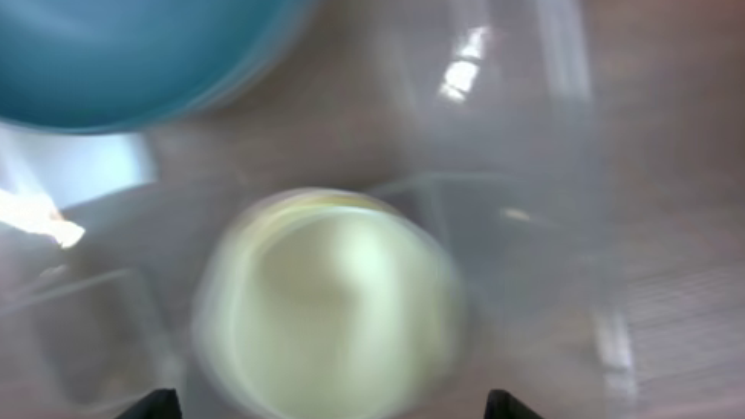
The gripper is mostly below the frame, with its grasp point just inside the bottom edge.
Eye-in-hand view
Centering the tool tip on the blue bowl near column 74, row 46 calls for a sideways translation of 12.3 cm to the left.
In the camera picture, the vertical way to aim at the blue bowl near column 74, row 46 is up.
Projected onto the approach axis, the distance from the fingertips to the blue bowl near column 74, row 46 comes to 17.9 cm.
